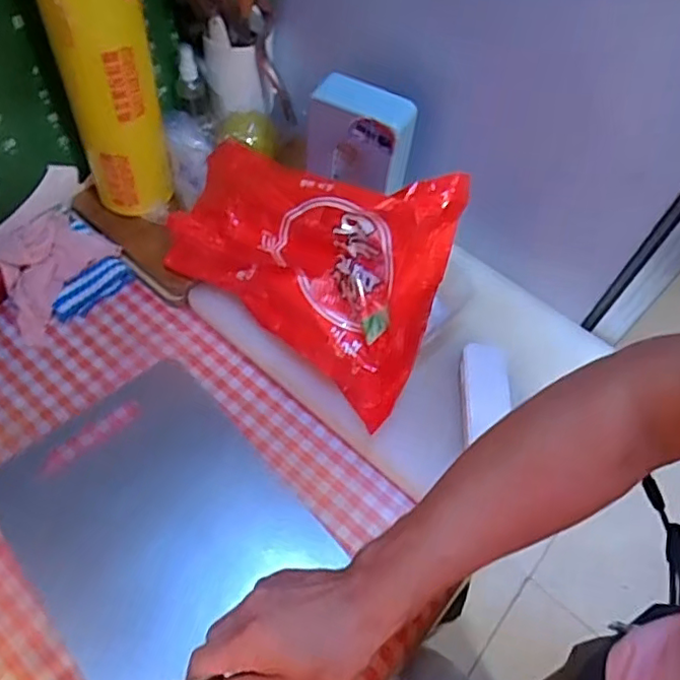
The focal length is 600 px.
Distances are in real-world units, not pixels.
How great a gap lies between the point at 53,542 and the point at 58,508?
3.2 centimetres

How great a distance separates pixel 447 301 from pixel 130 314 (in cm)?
38.4

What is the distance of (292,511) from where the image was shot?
61.6 centimetres

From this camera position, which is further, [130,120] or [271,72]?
[271,72]

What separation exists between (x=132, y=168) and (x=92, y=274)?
0.140m

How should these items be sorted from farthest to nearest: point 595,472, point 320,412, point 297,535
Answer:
point 320,412
point 297,535
point 595,472

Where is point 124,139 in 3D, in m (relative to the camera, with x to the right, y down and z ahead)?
(-0.249, -0.232, 0.668)

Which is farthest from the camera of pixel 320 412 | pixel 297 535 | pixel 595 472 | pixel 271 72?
pixel 271 72

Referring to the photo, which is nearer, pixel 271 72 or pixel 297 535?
pixel 297 535

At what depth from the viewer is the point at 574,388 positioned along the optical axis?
0.402 meters

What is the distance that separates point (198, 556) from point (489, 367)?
35.4 cm

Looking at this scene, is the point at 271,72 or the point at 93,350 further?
the point at 271,72

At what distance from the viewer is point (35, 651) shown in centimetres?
53.1

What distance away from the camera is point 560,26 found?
0.759m

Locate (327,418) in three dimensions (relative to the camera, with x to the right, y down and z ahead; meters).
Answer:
(-0.014, 0.086, 0.667)

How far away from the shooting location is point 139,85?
0.633 metres

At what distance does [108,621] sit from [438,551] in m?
0.323

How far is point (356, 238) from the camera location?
576 mm

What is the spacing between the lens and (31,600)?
551mm

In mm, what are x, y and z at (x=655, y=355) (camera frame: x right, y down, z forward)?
(199, 9, 386)

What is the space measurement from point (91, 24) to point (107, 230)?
0.268 meters

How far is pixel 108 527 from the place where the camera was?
593 mm

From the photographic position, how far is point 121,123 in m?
0.650
